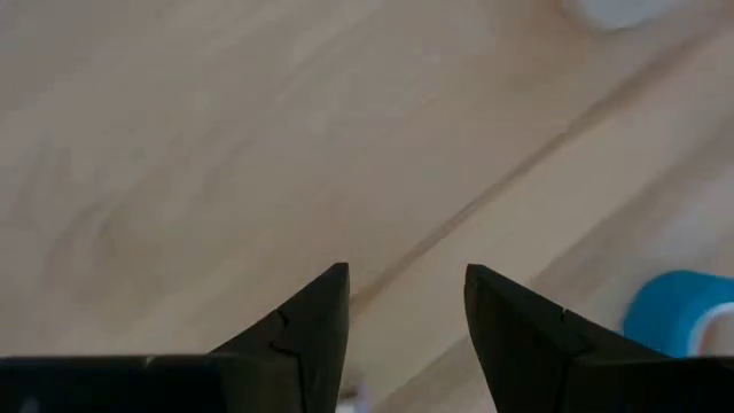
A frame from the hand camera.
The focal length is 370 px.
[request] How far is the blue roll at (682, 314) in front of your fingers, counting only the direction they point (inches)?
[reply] 1.2
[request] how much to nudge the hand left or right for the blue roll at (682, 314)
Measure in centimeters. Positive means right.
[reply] +11.8
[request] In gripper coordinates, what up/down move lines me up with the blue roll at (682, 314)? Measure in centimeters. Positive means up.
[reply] -3.6
